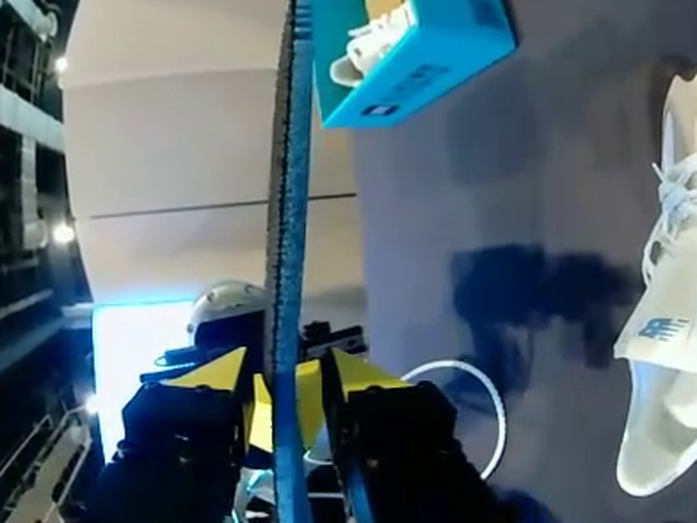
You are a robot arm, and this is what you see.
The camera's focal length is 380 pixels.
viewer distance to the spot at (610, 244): 30 centimeters
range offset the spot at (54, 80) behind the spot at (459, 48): 391 centimeters
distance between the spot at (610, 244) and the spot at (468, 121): 26 centimeters
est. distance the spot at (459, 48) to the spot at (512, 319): 33 centimeters
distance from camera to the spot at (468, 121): 47 centimeters
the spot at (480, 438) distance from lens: 52 centimeters
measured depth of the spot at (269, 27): 158 centimeters
